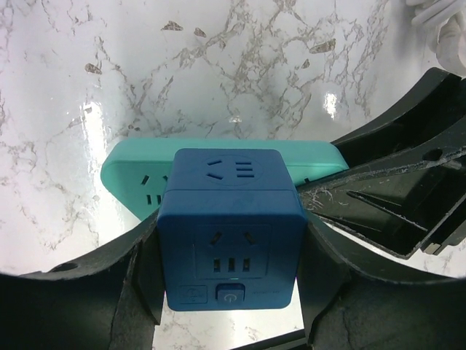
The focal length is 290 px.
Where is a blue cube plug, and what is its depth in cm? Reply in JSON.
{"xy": [231, 233], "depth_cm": 11.1}
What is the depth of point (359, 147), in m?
0.192
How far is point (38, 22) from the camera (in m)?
0.179
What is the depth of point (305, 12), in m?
0.228
